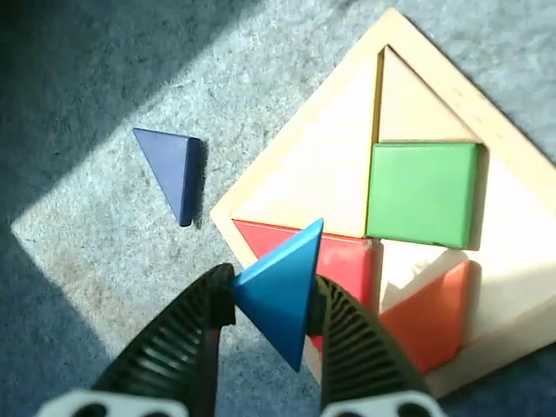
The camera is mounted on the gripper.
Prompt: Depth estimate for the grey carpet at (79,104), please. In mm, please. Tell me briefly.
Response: The depth of the grey carpet at (79,104) is 264 mm.

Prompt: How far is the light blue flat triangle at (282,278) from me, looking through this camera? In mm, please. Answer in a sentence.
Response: The range from the camera to the light blue flat triangle at (282,278) is 111 mm.

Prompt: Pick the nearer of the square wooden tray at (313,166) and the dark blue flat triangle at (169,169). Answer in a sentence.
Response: Comparing the square wooden tray at (313,166) with the dark blue flat triangle at (169,169), the nearer to the camera is the square wooden tray.

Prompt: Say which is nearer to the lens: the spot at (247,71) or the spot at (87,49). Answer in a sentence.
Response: When the spot at (247,71) and the spot at (87,49) are compared by distance to the camera, the closer is the spot at (247,71).

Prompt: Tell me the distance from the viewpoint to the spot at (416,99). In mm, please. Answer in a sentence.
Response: The camera sees the spot at (416,99) at a depth of 138 mm.

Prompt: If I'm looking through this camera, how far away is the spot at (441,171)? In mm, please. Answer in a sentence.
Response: The camera is separated from the spot at (441,171) by 135 mm.

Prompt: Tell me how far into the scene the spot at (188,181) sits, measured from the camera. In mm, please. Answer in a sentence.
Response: The distance between the lens and the spot at (188,181) is 204 mm.

